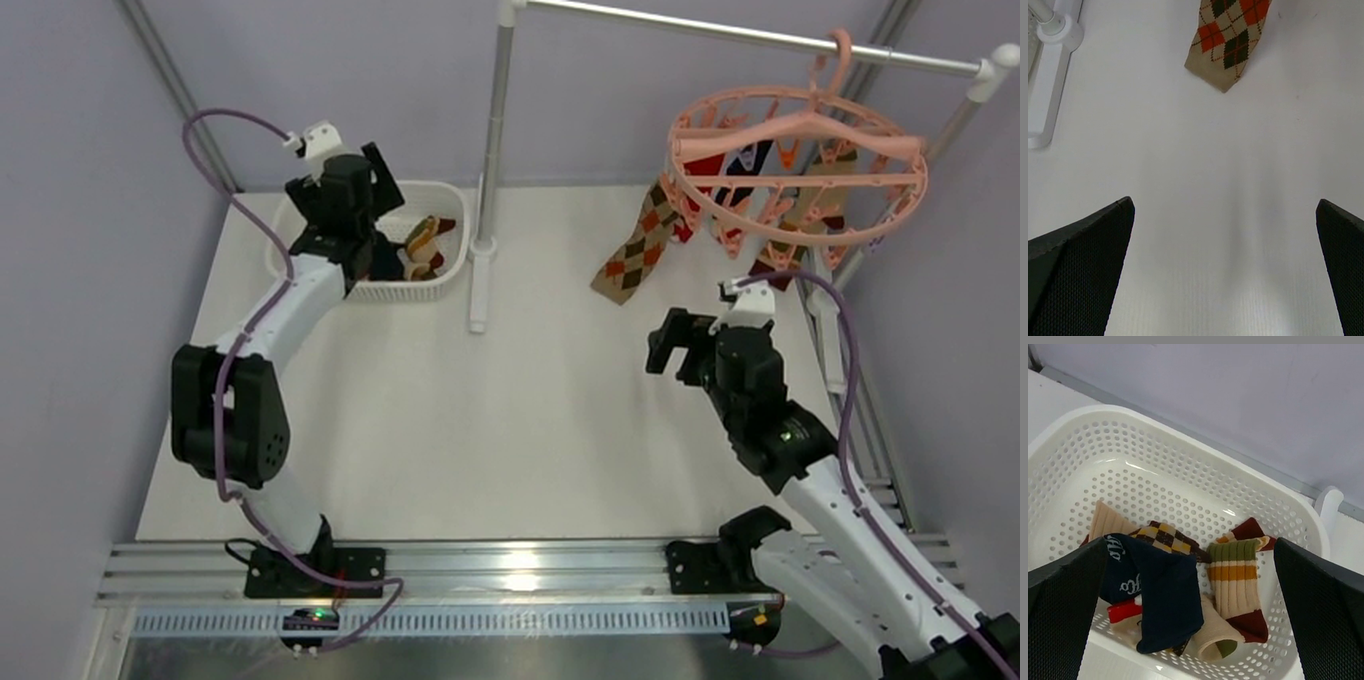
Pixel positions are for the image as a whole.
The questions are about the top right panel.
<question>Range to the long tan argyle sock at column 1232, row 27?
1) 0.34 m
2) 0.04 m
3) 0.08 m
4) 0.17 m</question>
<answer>1)</answer>
